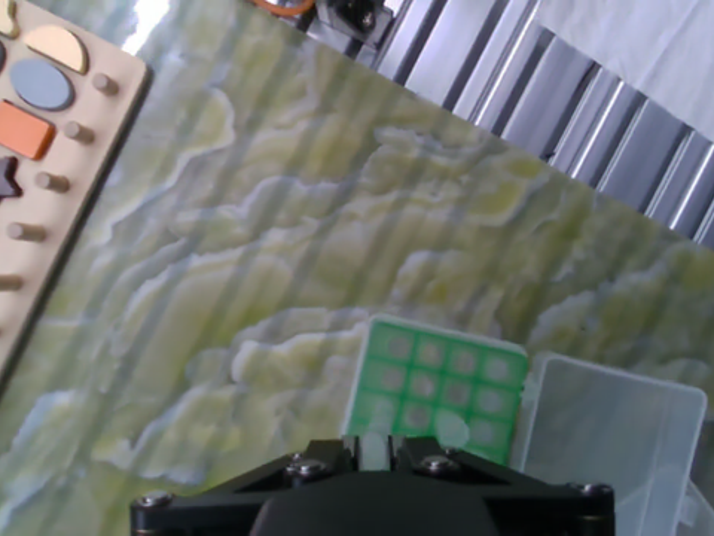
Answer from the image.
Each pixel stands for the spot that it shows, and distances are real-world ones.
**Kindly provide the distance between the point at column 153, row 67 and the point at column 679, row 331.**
The distance is about 419 mm.

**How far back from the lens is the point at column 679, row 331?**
475 mm, roughly.

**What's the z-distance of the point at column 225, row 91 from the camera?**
482 mm.

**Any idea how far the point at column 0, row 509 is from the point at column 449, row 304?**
It comes to 351 mm.

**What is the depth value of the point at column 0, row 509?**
491 mm.

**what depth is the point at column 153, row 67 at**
The camera is 484 mm from the point at column 153, row 67.

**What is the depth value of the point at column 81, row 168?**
Maybe 479 mm.

